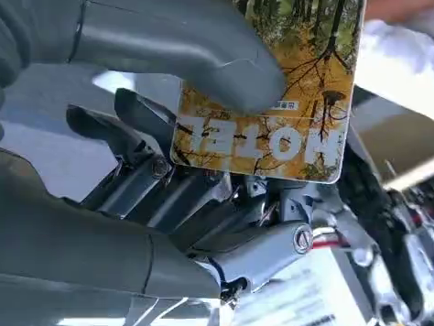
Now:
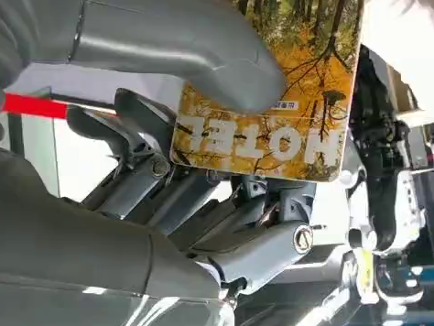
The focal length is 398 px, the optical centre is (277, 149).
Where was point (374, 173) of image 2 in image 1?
[385, 245]
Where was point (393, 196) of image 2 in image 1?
[407, 260]
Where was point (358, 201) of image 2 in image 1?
[378, 276]
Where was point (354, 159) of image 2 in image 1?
[363, 235]
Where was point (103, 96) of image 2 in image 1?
hidden
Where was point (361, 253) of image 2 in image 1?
out of view
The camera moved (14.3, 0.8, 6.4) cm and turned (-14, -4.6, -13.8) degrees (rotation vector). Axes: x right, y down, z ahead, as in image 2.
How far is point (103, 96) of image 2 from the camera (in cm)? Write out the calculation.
Match in image 1: hidden, so can't triangulate
Depth by eye ≈ 341.8 cm
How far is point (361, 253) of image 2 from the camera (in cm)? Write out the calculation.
Match in image 1: out of view, so can't triangulate
Depth by eye ≈ 187.8 cm
